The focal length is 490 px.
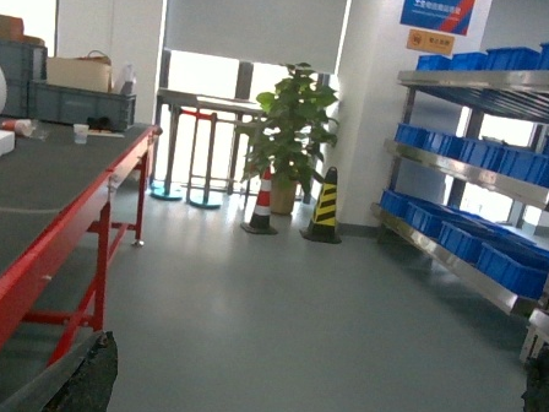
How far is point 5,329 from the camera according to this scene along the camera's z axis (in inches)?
32.00

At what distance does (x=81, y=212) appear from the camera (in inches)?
53.78

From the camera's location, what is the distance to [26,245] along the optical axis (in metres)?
1.027

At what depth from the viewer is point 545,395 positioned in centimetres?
8.7

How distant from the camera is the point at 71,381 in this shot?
8.1 cm

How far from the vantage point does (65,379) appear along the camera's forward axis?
0.265 ft

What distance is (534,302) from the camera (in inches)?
99.21

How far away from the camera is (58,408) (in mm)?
78

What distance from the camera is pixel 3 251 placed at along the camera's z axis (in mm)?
981
